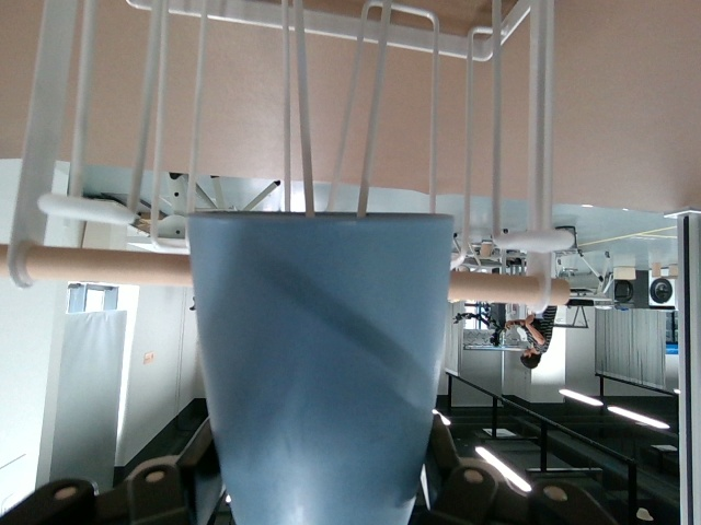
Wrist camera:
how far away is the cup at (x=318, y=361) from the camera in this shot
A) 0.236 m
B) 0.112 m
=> B) 0.112 m
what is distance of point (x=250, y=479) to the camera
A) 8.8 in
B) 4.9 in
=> B) 4.9 in
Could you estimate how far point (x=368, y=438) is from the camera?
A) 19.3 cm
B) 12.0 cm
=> B) 12.0 cm
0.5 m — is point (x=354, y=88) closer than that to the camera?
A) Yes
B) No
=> A) Yes
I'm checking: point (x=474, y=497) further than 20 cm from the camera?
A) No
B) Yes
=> A) No
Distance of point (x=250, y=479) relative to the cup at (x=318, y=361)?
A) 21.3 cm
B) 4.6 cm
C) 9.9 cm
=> B) 4.6 cm
